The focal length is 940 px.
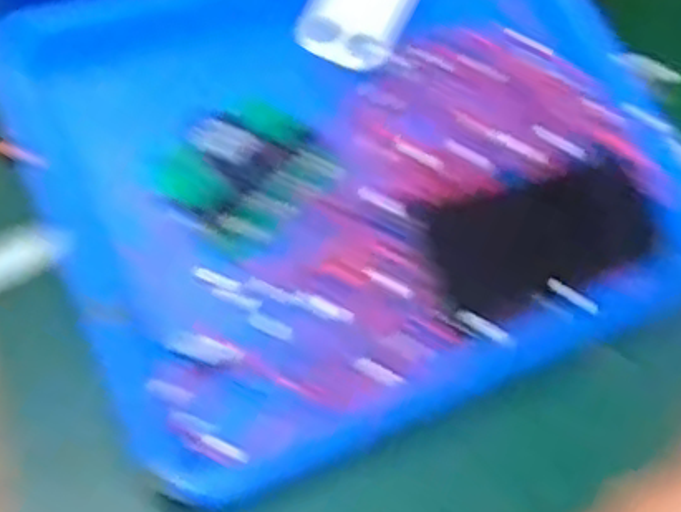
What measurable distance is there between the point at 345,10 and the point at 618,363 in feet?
0.769

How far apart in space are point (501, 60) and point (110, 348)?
271 mm

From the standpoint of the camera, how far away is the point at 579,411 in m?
0.469

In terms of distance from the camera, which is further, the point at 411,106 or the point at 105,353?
the point at 411,106

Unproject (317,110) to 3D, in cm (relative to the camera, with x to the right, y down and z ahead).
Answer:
(-1.2, -7.8, 50.0)

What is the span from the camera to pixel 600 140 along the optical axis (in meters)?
0.519

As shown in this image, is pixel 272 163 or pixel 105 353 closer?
pixel 105 353

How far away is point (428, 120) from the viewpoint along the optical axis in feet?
1.654

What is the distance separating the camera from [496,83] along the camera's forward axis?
522 millimetres

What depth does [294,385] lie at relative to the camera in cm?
44.1

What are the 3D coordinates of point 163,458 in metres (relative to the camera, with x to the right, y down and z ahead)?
(-0.074, 0.084, 0.404)

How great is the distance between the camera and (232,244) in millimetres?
463

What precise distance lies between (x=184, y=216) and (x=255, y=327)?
6.6 centimetres

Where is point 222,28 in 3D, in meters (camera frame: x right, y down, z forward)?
(-0.062, -0.120, 0.492)

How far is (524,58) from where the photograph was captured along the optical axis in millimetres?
538

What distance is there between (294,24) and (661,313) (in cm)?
24.5

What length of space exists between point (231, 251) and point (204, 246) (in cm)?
1.3

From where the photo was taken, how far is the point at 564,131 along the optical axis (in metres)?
0.519

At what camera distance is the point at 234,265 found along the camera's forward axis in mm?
460

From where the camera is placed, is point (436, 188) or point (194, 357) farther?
point (436, 188)

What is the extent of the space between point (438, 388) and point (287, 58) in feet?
0.626
